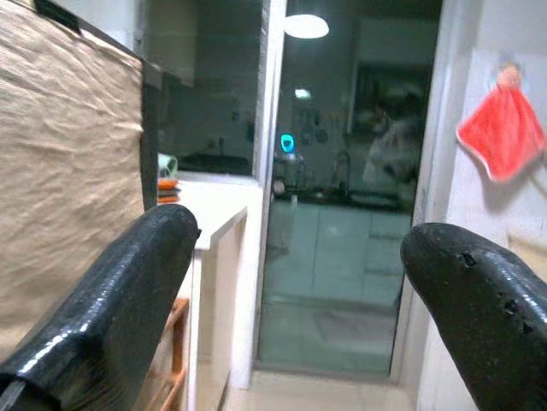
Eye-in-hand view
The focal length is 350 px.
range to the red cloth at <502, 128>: 0.963 meters
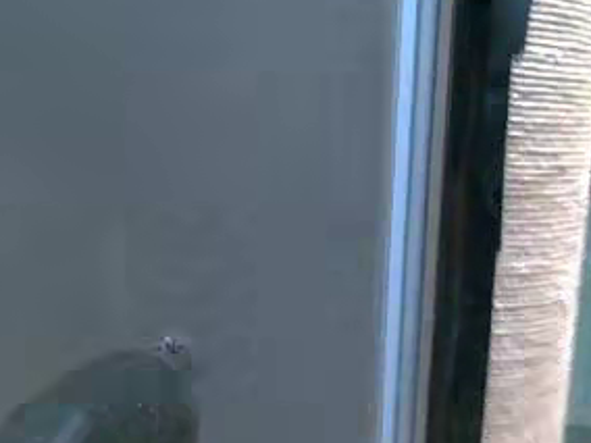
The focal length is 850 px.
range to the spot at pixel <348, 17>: 0.138 meters
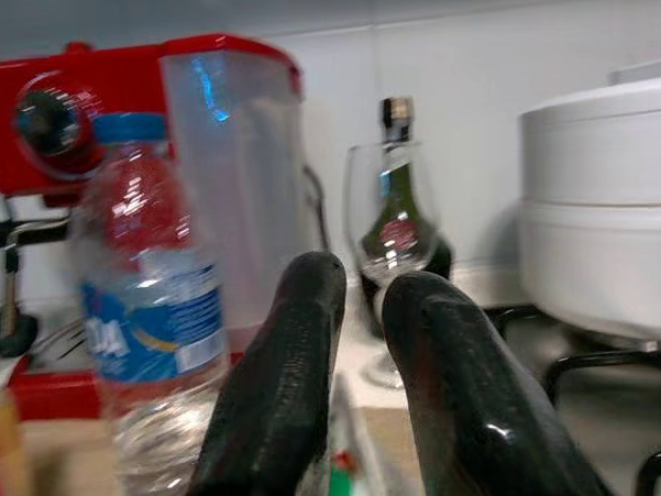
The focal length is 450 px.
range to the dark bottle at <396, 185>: 0.398 meters
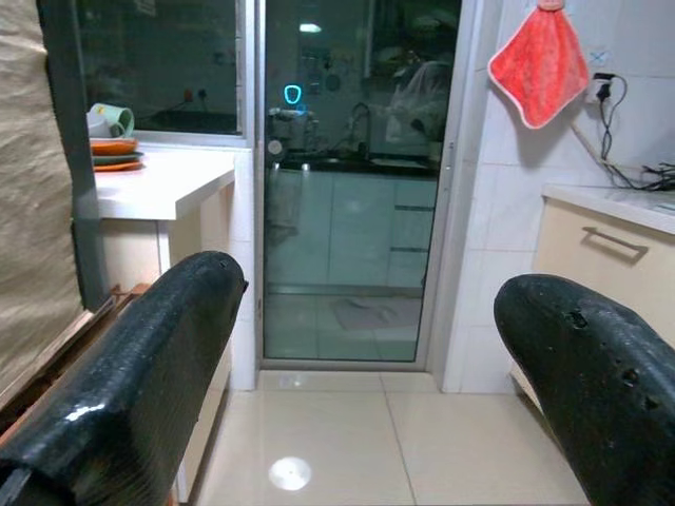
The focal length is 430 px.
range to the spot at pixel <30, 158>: 0.447 meters
